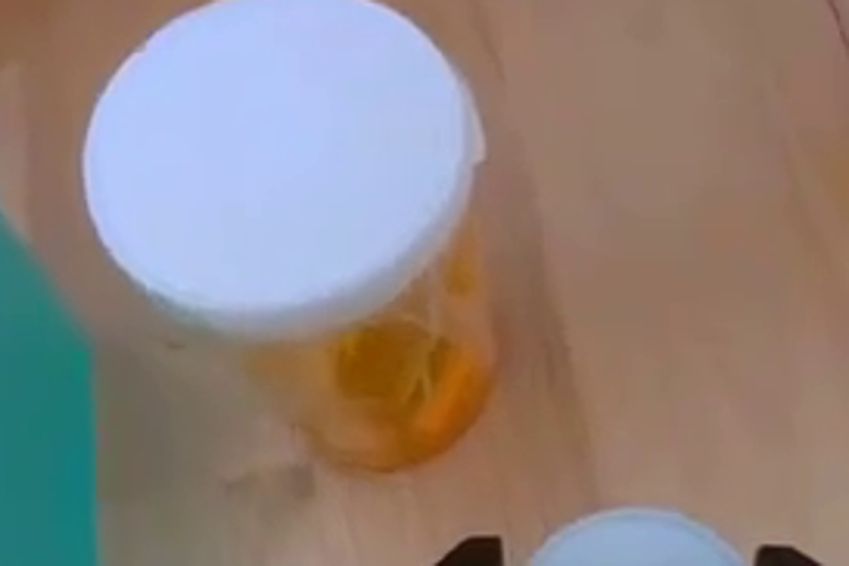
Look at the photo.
Would the white cap at (284, 132) be left of centre in a horizontally flipped copy of this image?
Answer: No
In a list sorted by decreasing x-coordinate, would an object exactly at the image centre come after or before the white cap at (284, 132)?
Answer: Before
